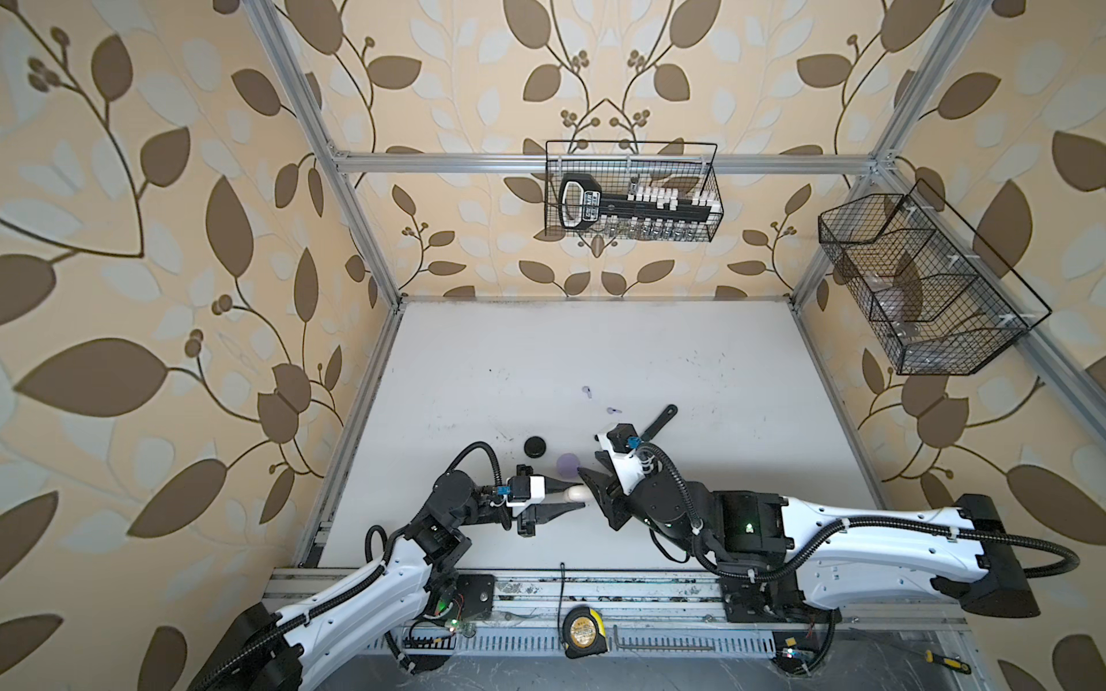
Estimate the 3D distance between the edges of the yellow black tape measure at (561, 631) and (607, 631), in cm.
7.4
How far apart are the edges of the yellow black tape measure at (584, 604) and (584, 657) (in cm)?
7.3
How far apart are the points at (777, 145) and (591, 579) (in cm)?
96.4
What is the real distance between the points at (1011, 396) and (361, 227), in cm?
131.8
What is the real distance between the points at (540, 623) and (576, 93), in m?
0.98
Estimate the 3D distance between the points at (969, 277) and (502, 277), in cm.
99.0
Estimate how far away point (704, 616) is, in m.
0.74
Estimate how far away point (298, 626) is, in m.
0.46
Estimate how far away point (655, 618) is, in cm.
74.0
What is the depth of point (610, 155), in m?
0.93
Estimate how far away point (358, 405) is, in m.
1.06
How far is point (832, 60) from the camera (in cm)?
79.8
